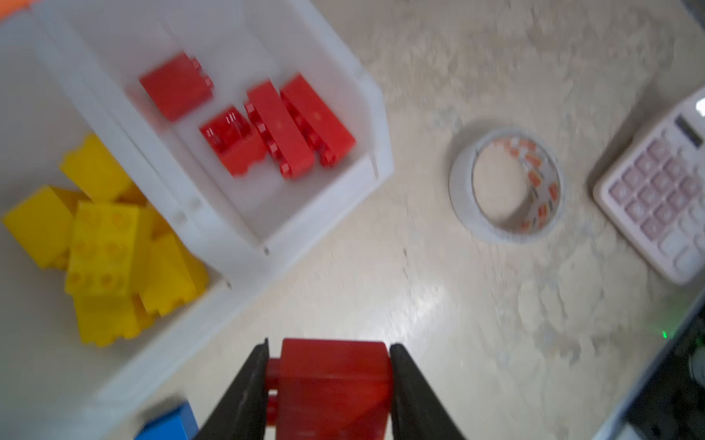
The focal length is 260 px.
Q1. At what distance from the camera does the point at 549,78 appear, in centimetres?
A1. 26.8 centimetres

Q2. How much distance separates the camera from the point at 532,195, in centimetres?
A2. 25.6 centimetres

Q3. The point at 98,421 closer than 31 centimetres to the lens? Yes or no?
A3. Yes

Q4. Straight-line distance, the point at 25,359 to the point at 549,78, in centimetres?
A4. 43.0 centimetres

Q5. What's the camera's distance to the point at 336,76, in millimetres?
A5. 167 millimetres

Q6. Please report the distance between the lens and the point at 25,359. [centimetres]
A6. 12.0 centimetres

